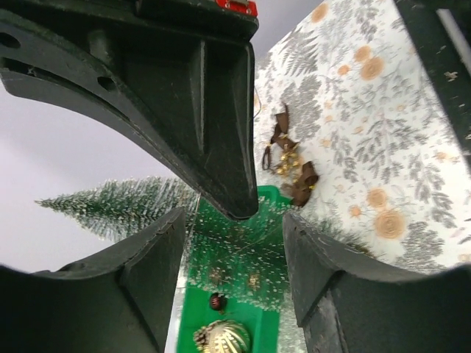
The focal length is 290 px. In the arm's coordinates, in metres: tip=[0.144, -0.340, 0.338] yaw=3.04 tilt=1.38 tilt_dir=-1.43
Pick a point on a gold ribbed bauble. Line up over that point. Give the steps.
Gold ribbed bauble: at (224, 338)
Spot straight below the gripper: (440, 264)
Offset right in the picture ≈ -0.337 m
Offset up in the picture ≈ -0.106 m
Picture right, in the arm's axes = (cos(yaw), sin(yaw)) = (cos(3.04), sin(3.04)) = (-0.995, 0.101)
Picture up, in the arm's axes = (-sin(yaw), cos(yaw)) = (-0.101, -0.995)
Move = offset right × picture right + offset up × picture up = -0.337 × (-0.995, 0.101) + (-0.106) × (-0.101, -0.995) = (0.346, 0.071) m
Target = tip + move = (0.144, -0.340) + (0.346, 0.071) = (0.490, -0.269) m
Distance to move = √(0.346² + 0.071²) = 0.353 m
Lined up before moving (within 0.02 m)? 0.353 ≥ 0.02, so no
